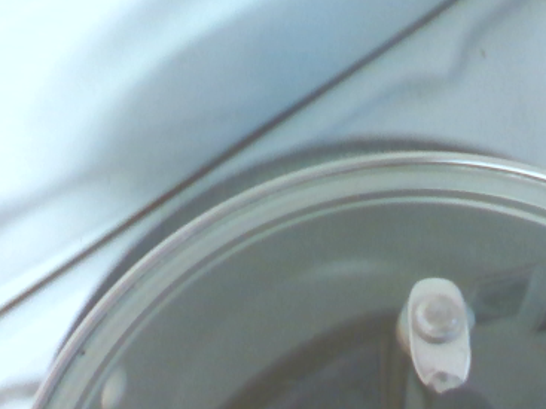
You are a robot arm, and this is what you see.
Checking: how far is point (450, 70) from my camera right now in centimeters? Reply in plain English.

Relative to the camera, point (450, 70) sits at a depth of 37.5 cm.

Report the depth value at point (403, 137). (Unit: centimeters) Reply in plain English.

Measured from the camera, point (403, 137) is 36.7 cm away.

Can you tell how far point (203, 76) is from the camera in centimeters? Reply in plain English.

From where the picture was taken, point (203, 76) is about 31.7 cm away.

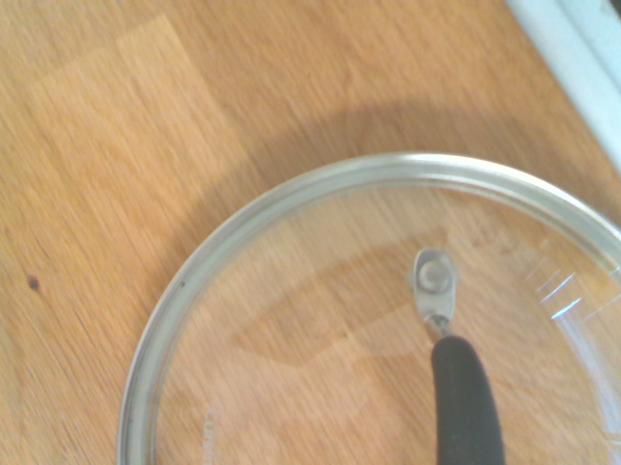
Checking: how far is point (405, 36) from my camera right now in centimeters? Reply in plain English.

Relative to the camera, point (405, 36) sits at a depth of 17.6 cm.

Report the depth value at point (81, 106). (Unit: centimeters) Reply in plain English.

Measured from the camera, point (81, 106) is 16.6 cm away.

Can you tell how far point (531, 407) is from the camera in centimeters? Reply in plain English.

From where the picture was taken, point (531, 407) is about 17.1 cm away.

